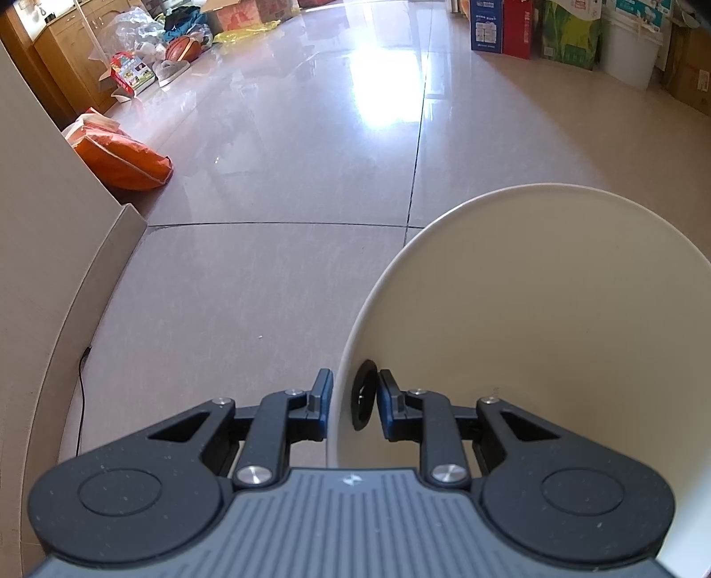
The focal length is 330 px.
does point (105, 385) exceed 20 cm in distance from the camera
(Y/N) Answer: Y
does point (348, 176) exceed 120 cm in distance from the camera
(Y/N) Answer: N
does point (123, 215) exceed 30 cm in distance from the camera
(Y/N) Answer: Y
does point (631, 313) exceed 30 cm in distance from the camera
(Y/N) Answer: N
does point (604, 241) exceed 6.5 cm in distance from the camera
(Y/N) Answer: Y
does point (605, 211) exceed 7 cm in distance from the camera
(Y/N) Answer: Y
